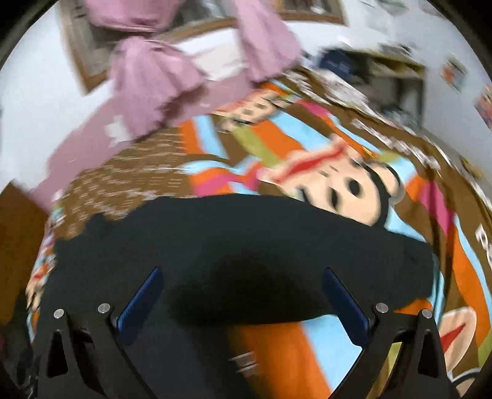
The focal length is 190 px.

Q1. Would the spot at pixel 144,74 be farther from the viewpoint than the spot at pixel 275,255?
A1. yes

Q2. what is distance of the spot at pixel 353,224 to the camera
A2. about 8.2 inches

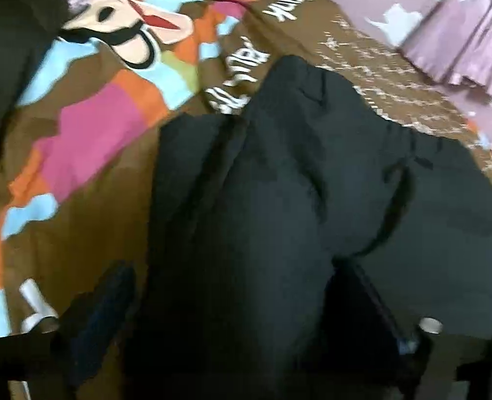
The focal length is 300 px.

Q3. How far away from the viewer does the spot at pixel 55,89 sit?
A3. about 11.3 inches

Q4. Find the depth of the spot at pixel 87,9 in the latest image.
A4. about 15.6 inches

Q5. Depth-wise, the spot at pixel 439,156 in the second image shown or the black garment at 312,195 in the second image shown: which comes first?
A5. the black garment at 312,195 in the second image shown

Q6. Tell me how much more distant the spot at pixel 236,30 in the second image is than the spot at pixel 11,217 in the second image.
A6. about 14.0 inches

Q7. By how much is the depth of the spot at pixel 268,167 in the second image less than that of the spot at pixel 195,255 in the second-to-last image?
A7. 3.2 inches

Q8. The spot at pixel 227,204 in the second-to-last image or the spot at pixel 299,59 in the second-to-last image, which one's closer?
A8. the spot at pixel 227,204 in the second-to-last image

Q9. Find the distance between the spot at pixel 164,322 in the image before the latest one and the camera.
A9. about 6.5 inches

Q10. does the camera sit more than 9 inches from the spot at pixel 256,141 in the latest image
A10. no

